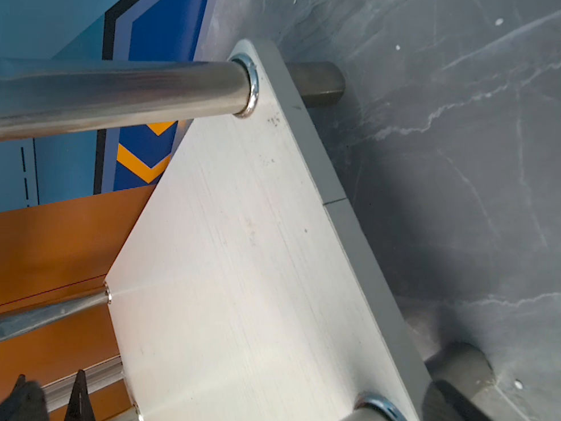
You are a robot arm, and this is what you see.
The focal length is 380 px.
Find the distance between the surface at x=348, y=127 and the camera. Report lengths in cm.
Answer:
23.4
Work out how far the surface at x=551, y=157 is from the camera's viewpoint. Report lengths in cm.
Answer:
16.2
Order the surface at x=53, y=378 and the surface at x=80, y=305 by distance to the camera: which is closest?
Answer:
surface at x=80, y=305
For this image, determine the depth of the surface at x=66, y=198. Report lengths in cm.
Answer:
45.5
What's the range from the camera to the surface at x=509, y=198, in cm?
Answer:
17.7
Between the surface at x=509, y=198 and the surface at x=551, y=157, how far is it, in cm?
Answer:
2.2
